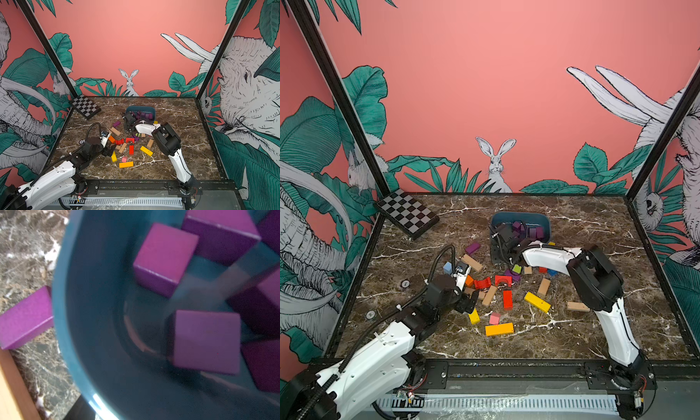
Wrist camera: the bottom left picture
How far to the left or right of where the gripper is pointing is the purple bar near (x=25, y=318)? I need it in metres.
0.085 to the left
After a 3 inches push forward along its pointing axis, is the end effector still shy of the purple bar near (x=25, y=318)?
no
